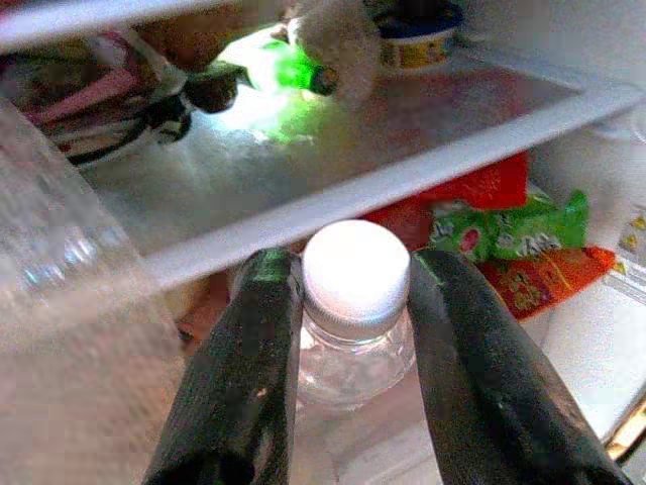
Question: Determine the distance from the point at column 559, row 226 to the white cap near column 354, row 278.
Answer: 37.5 centimeters

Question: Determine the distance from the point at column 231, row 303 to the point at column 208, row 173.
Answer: 32.5 centimeters

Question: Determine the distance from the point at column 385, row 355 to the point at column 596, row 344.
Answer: 54.1 centimeters

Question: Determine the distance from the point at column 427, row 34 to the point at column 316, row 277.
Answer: 48.0 centimeters

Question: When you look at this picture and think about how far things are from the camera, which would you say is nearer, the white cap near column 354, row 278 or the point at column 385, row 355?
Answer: the white cap near column 354, row 278

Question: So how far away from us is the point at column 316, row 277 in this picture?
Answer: 9.1 centimeters

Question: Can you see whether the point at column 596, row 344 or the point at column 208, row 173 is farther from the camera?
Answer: the point at column 596, row 344

